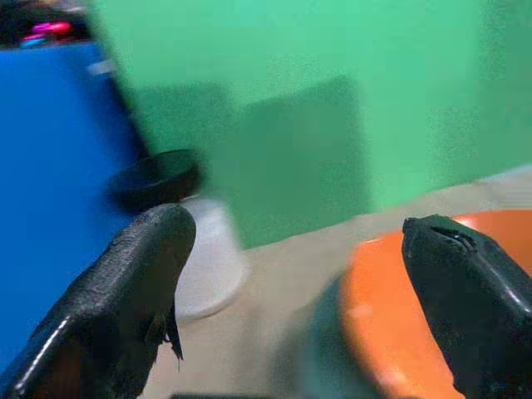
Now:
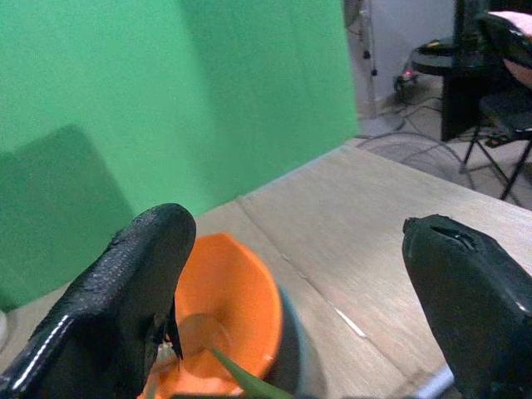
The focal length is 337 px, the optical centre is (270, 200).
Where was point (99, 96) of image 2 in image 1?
[378, 50]
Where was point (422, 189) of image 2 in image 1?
out of view
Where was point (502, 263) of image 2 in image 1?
on the gripper
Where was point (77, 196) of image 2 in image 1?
[328, 149]
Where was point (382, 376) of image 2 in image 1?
out of view
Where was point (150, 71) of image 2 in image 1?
[431, 30]
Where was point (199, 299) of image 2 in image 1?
hidden
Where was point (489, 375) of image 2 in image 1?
on the gripper
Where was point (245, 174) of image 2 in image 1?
[481, 157]
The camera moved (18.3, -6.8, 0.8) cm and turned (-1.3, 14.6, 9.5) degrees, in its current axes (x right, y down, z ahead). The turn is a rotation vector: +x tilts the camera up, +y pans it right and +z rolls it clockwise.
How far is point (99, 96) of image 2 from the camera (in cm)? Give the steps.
In image 1: (378, 50)
Lens distortion: small
With the camera's turn undone = (378, 50) rotated by (1.3, -14.6, -9.5) degrees = (264, 38)
Parallax in x = 264 - 99 = 165 px
Pixels from centre = 264 - 270 = -6 px
Depth = (focal length * move right - pixels from centre * move ahead) / parallax = (337 * 18.3 - (-6) * 0.8) / 165 = (6167.1 - (-4.8)) / 165 = 6171.9 / 165 = 37.4 cm
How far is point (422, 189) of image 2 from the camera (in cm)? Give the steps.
In image 1: out of view, so can't triangulate
Depth by eye: about 41.0 cm
